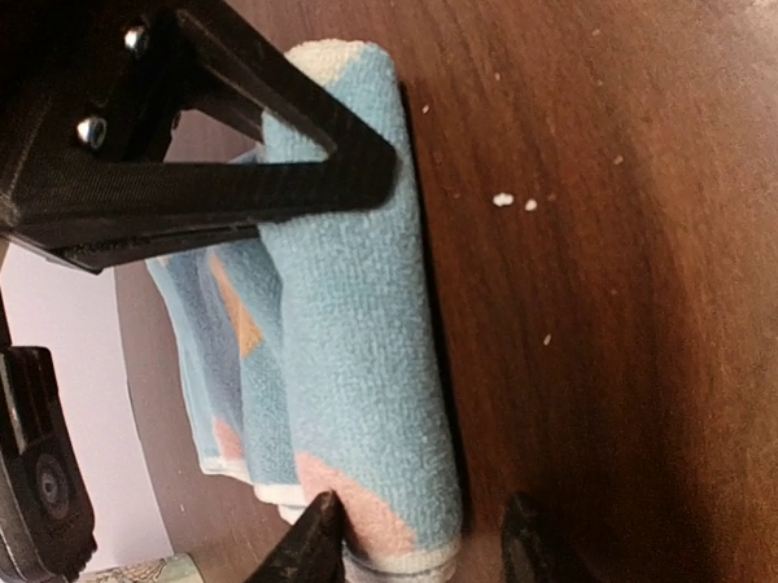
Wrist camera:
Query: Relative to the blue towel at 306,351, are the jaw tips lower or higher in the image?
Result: lower
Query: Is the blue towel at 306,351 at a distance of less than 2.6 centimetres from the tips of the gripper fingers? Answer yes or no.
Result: no
